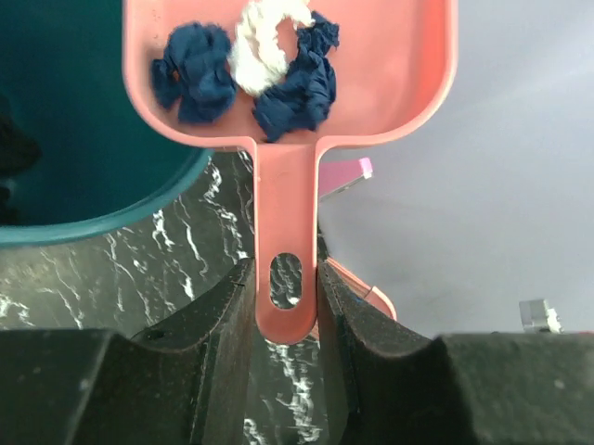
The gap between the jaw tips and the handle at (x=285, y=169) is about 4.1 cm.
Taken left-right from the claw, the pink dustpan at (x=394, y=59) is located 4.9 cm right.
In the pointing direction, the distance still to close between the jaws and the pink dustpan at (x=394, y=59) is 8.0 cm.
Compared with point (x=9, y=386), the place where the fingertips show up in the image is higher.
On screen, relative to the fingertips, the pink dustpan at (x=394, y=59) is higher.
